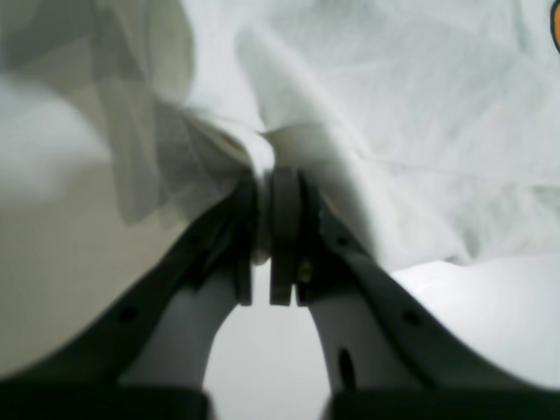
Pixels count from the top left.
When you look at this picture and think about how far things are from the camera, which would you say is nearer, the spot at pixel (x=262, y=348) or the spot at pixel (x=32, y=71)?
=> the spot at pixel (x=32, y=71)
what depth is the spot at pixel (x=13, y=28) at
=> around 10.7 centimetres
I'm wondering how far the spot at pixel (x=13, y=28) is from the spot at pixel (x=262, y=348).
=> around 15.6 centimetres
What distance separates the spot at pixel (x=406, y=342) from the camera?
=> around 5.6 centimetres
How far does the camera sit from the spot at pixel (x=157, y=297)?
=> around 6.4 centimetres
